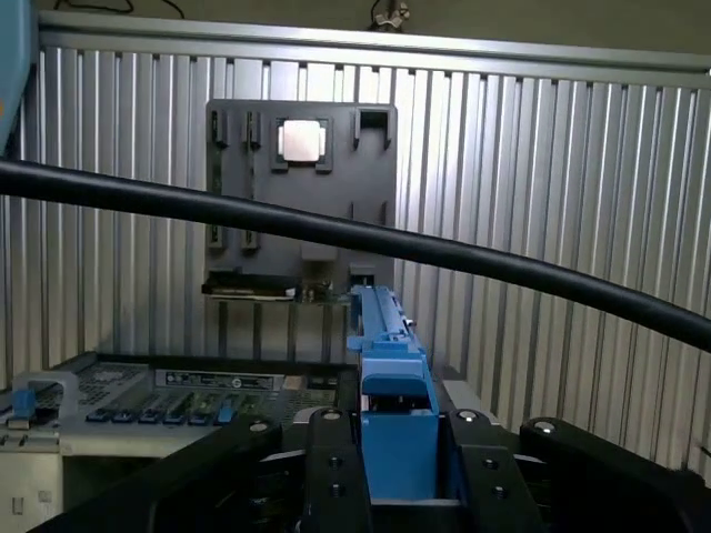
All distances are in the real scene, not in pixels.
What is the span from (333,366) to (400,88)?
316mm

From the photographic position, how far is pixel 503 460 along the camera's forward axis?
0.294 ft

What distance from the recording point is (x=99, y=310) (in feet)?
1.593

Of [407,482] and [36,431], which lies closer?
[407,482]

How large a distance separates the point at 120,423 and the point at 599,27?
5.283ft

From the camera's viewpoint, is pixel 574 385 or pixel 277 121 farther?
pixel 574 385

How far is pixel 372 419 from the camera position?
11.3 cm

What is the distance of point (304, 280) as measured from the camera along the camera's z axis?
459mm

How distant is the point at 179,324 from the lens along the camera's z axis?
1.609 feet

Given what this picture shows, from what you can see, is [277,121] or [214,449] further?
[277,121]

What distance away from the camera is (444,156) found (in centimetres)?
48.6

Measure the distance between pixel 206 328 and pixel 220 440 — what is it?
1.373 feet

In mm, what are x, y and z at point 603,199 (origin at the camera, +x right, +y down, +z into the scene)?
(283, -82, 494)

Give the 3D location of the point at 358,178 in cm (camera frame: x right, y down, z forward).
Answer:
(0.3, -10.1, 47.5)

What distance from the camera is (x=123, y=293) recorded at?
485 mm

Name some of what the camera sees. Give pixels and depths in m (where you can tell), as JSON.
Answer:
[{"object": "chip", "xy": [299, 142], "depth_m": 0.457}, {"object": "cable", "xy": [500, 272]}]

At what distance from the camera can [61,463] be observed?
0.335 metres

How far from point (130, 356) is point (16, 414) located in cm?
15.3
